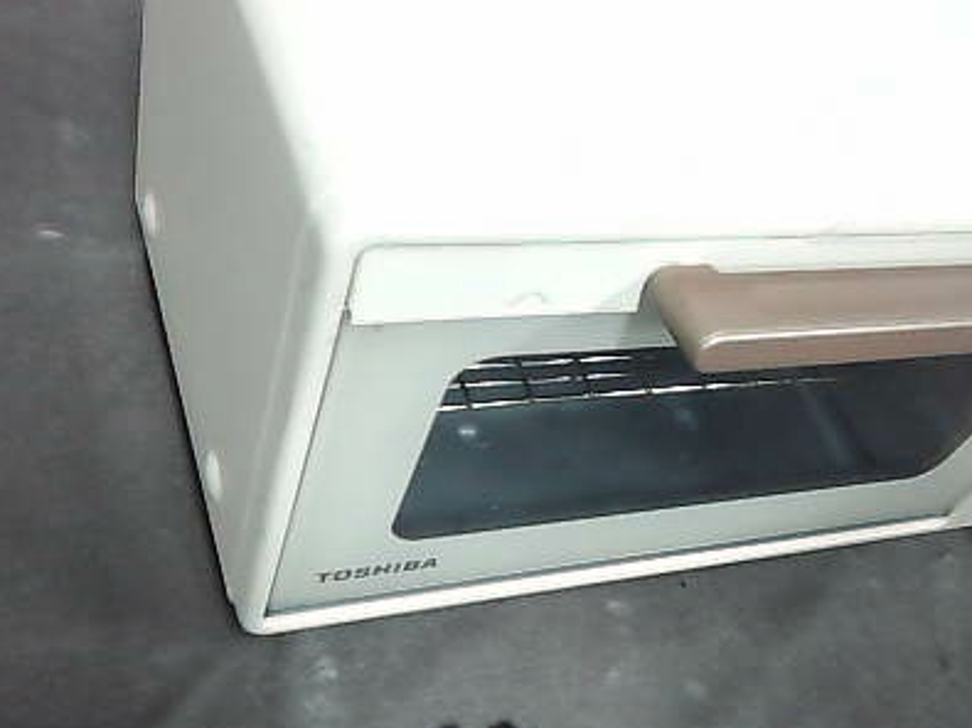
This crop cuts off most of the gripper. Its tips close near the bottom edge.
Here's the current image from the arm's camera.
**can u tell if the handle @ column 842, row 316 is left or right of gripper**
Should be right.

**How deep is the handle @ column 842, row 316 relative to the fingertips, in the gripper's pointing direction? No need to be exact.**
I'd say 15 centimeters.

